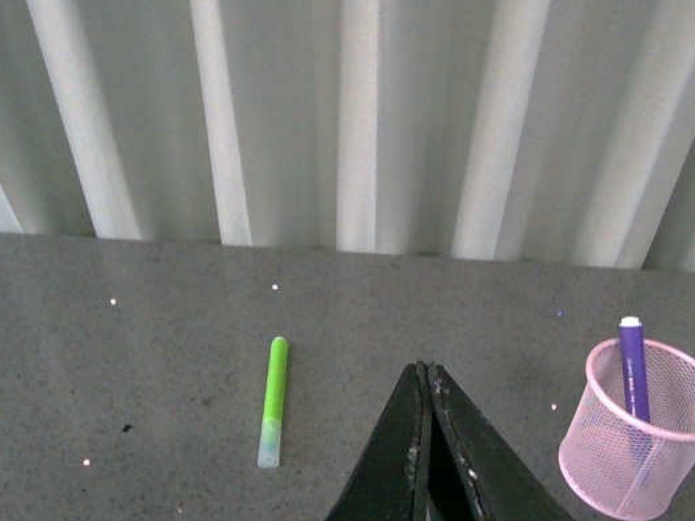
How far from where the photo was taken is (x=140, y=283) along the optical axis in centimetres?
59.5

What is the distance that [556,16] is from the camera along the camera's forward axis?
0.496 m

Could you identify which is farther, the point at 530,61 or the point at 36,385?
the point at 530,61

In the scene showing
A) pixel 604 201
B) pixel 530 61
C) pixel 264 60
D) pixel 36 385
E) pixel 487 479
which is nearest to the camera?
pixel 487 479

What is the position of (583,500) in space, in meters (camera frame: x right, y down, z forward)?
(0.171, 0.174, 0.372)

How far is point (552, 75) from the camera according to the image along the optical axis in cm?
53.2

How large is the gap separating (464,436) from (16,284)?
2.085 feet

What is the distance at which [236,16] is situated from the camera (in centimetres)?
51.5

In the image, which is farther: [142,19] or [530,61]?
[142,19]

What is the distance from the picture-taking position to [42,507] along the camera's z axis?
1.189 feet

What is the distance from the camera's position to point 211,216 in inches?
26.96

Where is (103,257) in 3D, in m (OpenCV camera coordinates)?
(-0.287, -0.003, 0.636)

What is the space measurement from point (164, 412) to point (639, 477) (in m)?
0.355

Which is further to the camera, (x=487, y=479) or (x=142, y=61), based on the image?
(x=142, y=61)

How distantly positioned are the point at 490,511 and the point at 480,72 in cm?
55.1

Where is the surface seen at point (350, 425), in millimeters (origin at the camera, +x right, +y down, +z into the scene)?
(2, 134, 428)

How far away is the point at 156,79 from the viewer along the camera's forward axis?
594 millimetres

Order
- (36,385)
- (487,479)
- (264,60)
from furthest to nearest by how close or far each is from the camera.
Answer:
(264,60), (36,385), (487,479)

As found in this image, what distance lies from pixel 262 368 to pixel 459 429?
0.424 m

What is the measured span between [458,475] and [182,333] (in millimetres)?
488

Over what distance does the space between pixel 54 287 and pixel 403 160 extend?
0.405 metres

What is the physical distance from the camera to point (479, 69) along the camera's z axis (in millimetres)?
551

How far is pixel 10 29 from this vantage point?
0.576 metres
